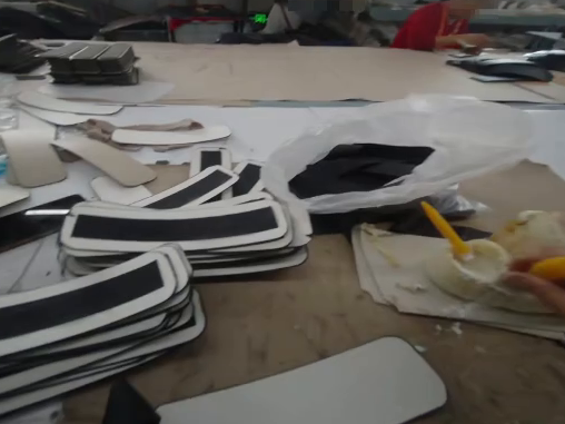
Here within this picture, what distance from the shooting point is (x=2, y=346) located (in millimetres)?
285

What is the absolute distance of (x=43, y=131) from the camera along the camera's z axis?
0.670 m

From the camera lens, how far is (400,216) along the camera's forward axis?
1.873 ft

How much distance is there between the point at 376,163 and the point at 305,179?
0.151 meters

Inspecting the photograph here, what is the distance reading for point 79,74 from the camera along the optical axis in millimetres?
883

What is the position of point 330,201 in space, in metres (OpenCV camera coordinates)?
(0.053, -0.018, 0.410)

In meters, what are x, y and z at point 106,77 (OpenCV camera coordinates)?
(-0.525, -0.531, 0.913)

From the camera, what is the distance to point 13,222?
466mm

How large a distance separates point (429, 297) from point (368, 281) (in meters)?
0.068

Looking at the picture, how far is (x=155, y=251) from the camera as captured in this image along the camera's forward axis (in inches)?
14.46

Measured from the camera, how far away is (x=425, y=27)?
176.0cm

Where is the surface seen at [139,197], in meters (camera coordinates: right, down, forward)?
(-0.226, -0.031, 0.533)

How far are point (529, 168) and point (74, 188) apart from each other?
2.904 ft

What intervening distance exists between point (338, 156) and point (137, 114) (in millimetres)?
509

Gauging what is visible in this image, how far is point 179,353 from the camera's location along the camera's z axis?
14.26 inches

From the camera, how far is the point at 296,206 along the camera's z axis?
441mm
